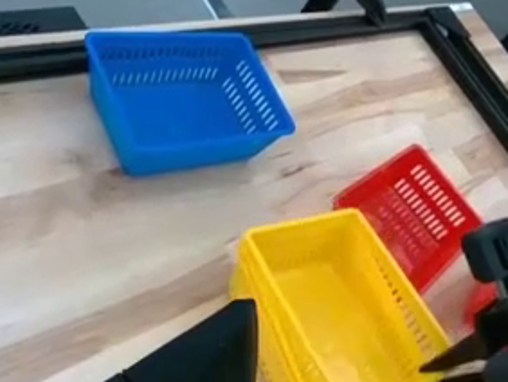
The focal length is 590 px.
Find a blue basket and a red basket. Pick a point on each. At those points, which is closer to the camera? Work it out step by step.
Blue basket: at (191, 109), depth ≈ 54.1 cm
Red basket: at (411, 202), depth ≈ 59.5 cm
Comparison: 54.1 < 59.5
Closer to the camera: blue basket
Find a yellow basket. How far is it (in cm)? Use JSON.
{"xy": [352, 334], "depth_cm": 50.1}
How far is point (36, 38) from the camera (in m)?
0.482
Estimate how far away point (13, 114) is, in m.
0.444
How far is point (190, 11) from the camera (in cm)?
188.9
